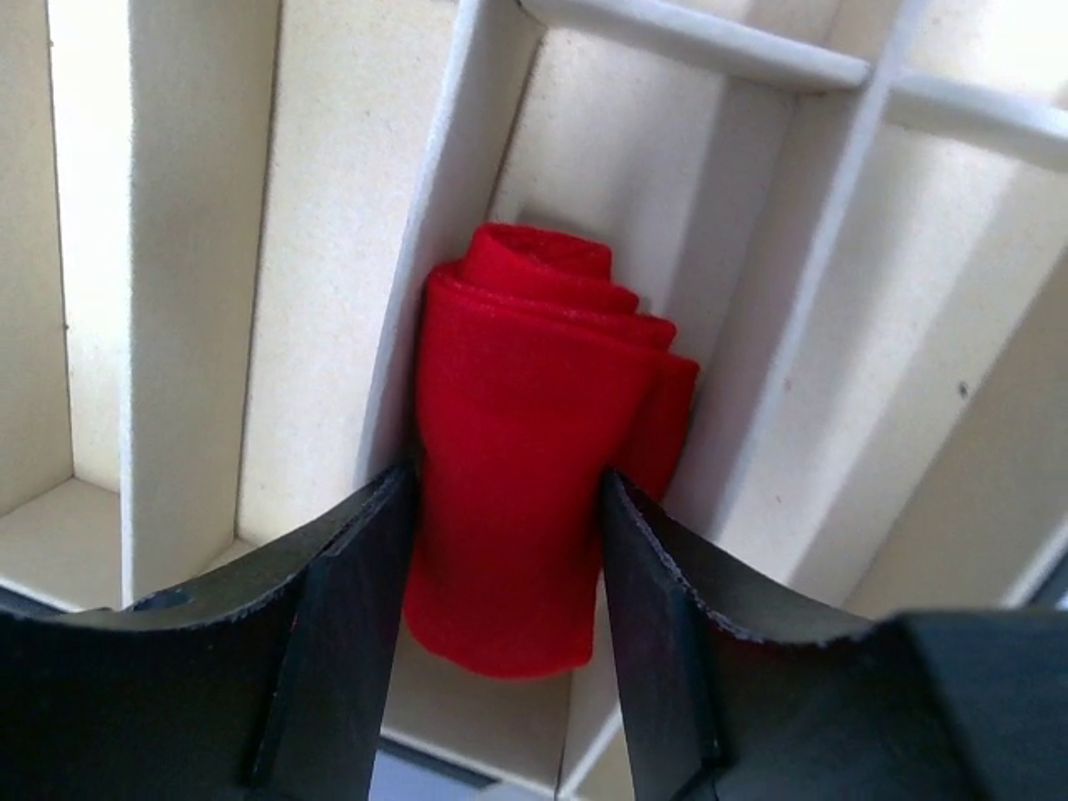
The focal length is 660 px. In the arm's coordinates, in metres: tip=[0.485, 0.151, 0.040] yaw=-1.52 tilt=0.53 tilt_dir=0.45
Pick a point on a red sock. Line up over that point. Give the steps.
Red sock: at (546, 384)
Spot straight below the gripper: (505, 482)
Gap right in the picture: about 0.013 m
Gap up in the picture: about 0.031 m
Picture right, in the arm's axes = (cos(yaw), sin(yaw)) = (cos(-1.52), sin(-1.52)) = (0.051, -0.999)
Picture up, in the arm's axes = (-sin(yaw), cos(yaw)) = (0.999, 0.051)
Move = gap right * picture right + gap up * picture up = 0.013 * (0.051, -0.999) + 0.031 * (0.999, 0.051) = (0.032, -0.011) m
Target = tip + move = (0.485, 0.151) + (0.032, -0.011) = (0.517, 0.140) m
Length of the move = sqrt(0.032^2 + (-0.011)^2) = 0.034 m
Lined up before the move (within 0.02 m)? 0.034 >= 0.02, so no
